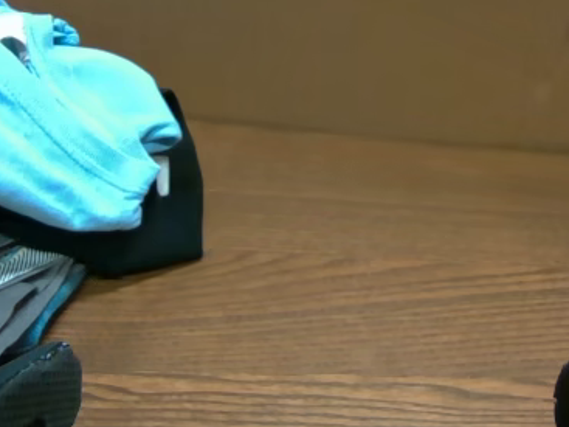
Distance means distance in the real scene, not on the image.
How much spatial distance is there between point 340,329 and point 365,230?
127 millimetres

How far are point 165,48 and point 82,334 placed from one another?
0.351 m

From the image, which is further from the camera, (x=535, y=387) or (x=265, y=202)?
(x=265, y=202)

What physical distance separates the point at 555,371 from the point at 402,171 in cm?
28.0

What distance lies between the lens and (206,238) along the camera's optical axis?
1.370 ft

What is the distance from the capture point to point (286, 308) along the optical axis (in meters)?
0.357

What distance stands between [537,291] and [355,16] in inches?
13.30

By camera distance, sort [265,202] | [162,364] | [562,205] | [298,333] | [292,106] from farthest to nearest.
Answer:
[292,106] → [562,205] → [265,202] → [298,333] → [162,364]

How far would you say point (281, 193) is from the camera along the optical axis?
490 mm

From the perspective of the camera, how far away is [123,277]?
1.209ft

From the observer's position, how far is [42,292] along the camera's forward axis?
1.012ft

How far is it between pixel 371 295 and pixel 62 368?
0.303 meters

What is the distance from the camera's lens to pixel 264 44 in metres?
0.558

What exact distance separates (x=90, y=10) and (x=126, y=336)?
0.376 metres

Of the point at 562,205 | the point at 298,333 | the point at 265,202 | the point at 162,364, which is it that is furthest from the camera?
the point at 562,205

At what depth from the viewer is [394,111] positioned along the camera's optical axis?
610mm

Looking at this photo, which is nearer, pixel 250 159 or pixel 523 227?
pixel 523 227

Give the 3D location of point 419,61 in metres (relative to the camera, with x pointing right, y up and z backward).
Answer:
(0.158, 0.178, -0.572)

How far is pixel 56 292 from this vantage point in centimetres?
31.8

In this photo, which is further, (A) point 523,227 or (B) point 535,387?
(A) point 523,227

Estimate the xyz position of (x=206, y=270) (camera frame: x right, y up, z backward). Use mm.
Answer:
(-57, -43, -384)

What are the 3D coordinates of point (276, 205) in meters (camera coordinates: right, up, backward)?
(-0.006, 0.007, -0.470)

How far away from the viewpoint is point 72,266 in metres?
0.333
